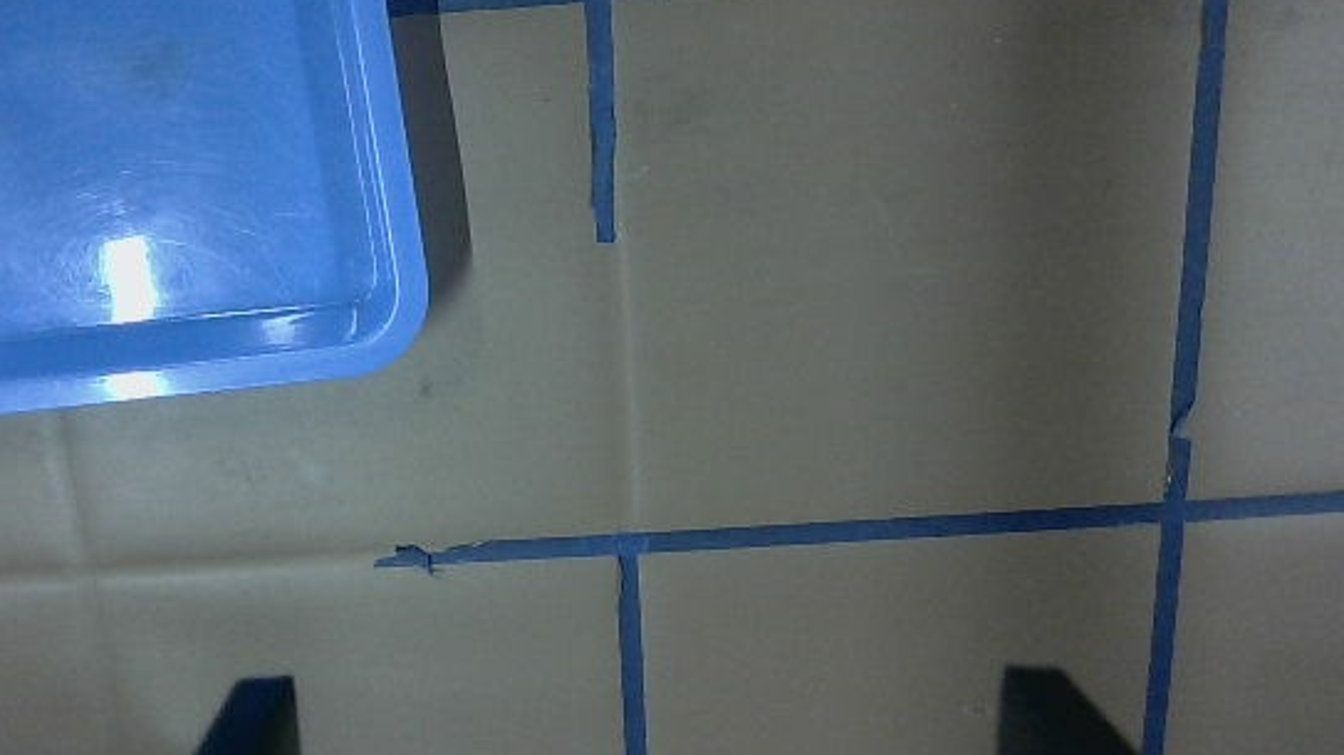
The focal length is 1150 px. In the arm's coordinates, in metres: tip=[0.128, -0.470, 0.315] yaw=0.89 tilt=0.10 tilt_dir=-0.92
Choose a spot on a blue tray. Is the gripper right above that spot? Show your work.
Blue tray: at (87, 157)
Going straight down, the gripper lands at: (605, 262)
Error right in the picture ≈ -0.209 m
Error up in the picture ≈ 0.048 m
Picture right, in the arm's axes = (cos(yaw), sin(yaw)) = (cos(0.89), sin(0.89)) = (0.629, 0.777)
Picture up, in the arm's axes = (-sin(yaw), cos(yaw)) = (-0.777, 0.629)
Move = error right × picture right + error up × picture up = -0.209 × (0.629, 0.777) + 0.048 × (-0.777, 0.629) = (-0.169, -0.132) m
Target = tip + move = (0.128, -0.470) + (-0.169, -0.132) = (-0.041, -0.602) m
Distance to move = √((-0.169)² + (-0.132)²) = 0.214 m
Lined up (within 0.02 m)? 0.214 ≥ 0.02, so no
